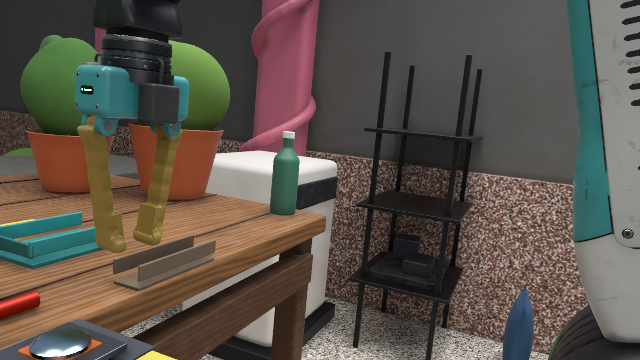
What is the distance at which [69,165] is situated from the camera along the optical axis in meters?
1.209

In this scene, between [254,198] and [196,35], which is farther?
[196,35]

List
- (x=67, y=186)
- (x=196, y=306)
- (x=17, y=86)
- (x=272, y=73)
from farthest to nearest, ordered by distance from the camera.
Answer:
1. (x=17, y=86)
2. (x=272, y=73)
3. (x=67, y=186)
4. (x=196, y=306)

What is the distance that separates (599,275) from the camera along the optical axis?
207 millimetres

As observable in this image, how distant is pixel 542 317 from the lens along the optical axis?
8.036 feet

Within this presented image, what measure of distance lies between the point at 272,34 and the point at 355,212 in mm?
1176

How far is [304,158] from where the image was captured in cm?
245.6

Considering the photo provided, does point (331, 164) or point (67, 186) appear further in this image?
point (331, 164)

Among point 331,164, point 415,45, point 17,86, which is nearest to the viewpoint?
point 331,164

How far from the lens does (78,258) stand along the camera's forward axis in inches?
30.84

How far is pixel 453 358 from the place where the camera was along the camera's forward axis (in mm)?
2327

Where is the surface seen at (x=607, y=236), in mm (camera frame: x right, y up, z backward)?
(125, -25, -203)

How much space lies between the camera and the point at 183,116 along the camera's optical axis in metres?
0.481

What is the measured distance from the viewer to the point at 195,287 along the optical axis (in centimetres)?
78.8

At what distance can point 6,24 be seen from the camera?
401.2cm

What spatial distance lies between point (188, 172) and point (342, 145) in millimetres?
1703

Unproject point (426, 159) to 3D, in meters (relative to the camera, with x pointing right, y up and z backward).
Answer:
(0.610, 0.117, -2.674)

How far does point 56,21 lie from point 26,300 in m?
3.913

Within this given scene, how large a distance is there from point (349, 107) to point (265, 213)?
1.727 metres

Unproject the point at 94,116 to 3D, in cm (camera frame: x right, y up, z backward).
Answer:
(-20.4, 5.8, -42.3)

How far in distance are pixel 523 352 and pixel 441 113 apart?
128.8 centimetres

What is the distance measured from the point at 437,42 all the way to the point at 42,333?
8.112 feet

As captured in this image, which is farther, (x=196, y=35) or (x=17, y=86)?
(x=17, y=86)
